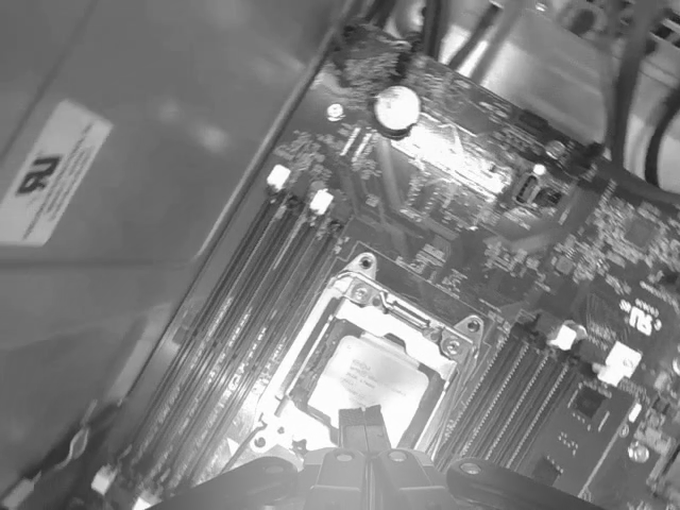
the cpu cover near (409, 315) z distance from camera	18 centimeters.
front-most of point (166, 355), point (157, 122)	Point (157, 122).
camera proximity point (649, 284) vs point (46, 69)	Point (46, 69).
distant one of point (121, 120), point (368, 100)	Point (368, 100).
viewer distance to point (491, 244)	19 centimeters.
